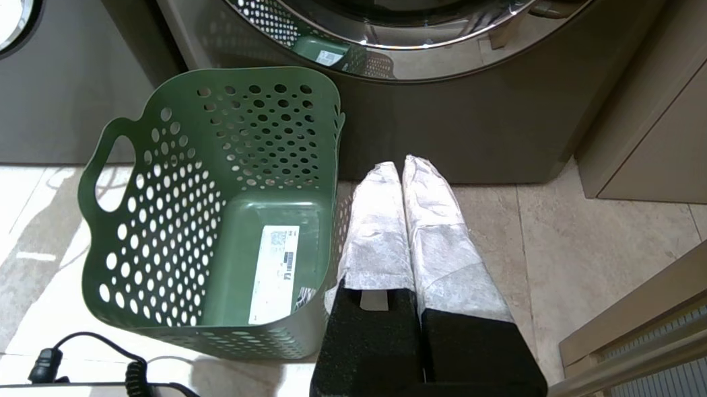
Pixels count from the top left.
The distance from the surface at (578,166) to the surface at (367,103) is 0.473 meters.
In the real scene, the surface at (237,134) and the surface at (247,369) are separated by 0.390 meters, point to point.
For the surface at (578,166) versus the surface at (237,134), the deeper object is the surface at (578,166).
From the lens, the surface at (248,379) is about 0.711 meters away.
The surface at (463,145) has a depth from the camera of 0.750 meters.
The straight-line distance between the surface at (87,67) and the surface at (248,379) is 0.568 meters.
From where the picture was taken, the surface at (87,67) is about 0.709 meters away.
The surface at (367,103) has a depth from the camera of 0.681 meters.
